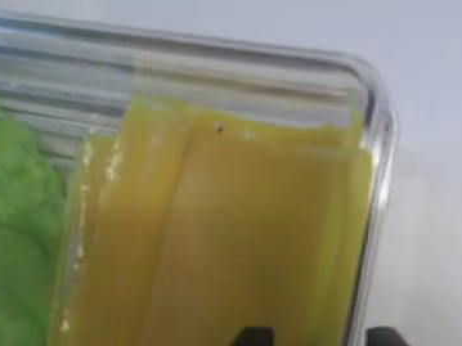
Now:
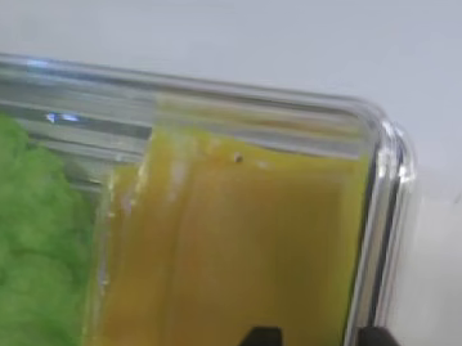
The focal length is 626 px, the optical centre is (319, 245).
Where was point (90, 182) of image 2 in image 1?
[63, 154]
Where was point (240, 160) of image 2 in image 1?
[220, 130]
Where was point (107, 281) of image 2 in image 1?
[80, 254]
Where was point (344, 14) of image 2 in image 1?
out of view
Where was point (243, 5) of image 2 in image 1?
out of view
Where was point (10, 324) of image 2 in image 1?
out of view
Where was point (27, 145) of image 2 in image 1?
out of view
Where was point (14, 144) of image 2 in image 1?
out of view
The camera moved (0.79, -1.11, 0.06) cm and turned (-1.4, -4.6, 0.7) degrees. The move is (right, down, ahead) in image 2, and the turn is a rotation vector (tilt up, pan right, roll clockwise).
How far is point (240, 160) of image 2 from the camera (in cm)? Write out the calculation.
In image 1: (220, 130)
Lens distortion: small
Corrected for the turn = (220, 130) rotated by (1.4, 4.6, -0.7) degrees = (269, 116)
Parallax in y = 116 - 160 = -44 px
Pixels from centre = 116 - 245 = -129 px
Depth = (focal length * move down - pixels from centre * move ahead) / parallax = (626 * (-1.11) - (-129) * 0.06) / (-44) = (-694.86 - (-7.74)) / (-44) = -687.12 / (-44) = 15.6 cm
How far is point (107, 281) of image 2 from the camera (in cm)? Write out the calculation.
In image 1: (80, 254)
Lens distortion: small
Corrected for the turn = (80, 254) rotated by (1.4, 4.6, -0.7) degrees = (136, 241)
Parallax in y = 241 - 281 = -40 px
Pixels from centre = 241 - 245 = -4 px
Depth = (focal length * move down - pixels from centre * move ahead) / parallax = (626 * (-1.11) - (-4) * 0.06) / (-40) = (-694.86 - (-0.24)) / (-40) = -694.62 / (-40) = 17.4 cm
